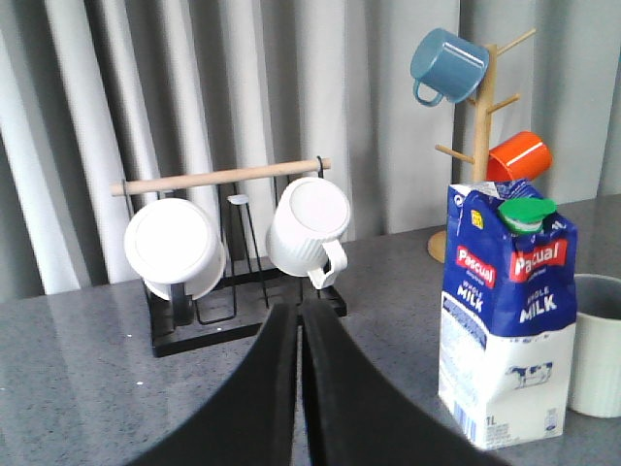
Can the hand, opened 0.1 metres, get around the cup at (313, 213)? Answer yes or no.
Yes.

